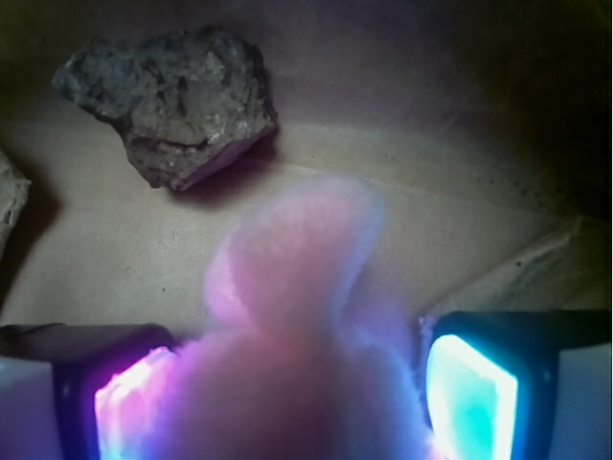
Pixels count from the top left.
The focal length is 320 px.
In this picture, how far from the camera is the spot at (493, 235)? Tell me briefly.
I'd say 7.1 cm.

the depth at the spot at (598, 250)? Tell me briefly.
Its depth is about 6.9 cm.

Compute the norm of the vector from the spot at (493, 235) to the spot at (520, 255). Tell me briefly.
The distance is about 0.8 cm.

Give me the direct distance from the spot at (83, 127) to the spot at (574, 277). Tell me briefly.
My estimate is 12.9 cm.

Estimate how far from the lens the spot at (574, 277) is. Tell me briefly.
That's 6.8 cm.

